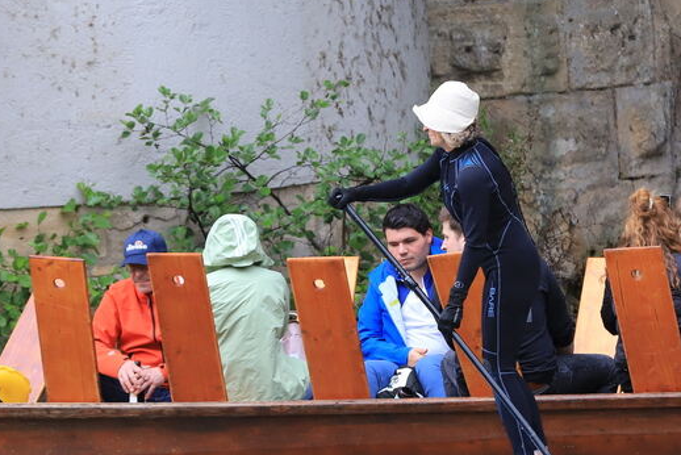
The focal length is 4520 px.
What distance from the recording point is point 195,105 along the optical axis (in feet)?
74.2

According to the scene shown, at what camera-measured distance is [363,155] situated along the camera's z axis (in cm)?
2298

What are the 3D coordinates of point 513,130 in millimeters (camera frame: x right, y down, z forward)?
(988, -553, 25831)

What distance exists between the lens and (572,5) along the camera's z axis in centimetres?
2581

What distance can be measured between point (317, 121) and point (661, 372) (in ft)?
19.2

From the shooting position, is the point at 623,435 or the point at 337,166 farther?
the point at 337,166

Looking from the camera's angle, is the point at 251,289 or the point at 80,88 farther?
the point at 80,88

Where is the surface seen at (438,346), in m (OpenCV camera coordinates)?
(0.42, 0.51, 19.38)

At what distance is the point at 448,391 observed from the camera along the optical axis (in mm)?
18647

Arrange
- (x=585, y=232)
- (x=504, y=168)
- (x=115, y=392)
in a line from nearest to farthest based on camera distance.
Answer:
(x=504, y=168) → (x=115, y=392) → (x=585, y=232)

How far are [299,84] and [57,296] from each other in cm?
532

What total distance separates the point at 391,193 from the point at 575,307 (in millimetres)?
8737

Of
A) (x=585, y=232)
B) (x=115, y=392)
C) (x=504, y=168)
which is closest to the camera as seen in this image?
(x=504, y=168)

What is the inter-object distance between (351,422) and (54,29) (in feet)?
15.9

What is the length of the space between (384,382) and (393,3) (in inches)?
230

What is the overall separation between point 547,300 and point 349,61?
637 cm

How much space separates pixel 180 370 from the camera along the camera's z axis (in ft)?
59.9

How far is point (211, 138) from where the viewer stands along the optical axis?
74.8ft

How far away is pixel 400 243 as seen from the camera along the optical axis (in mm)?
19125

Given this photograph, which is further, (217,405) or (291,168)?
(291,168)

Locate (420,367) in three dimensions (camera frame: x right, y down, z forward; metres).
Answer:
(0.33, 0.59, 18.95)

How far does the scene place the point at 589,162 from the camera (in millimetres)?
25849

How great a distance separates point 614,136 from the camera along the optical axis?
25909mm
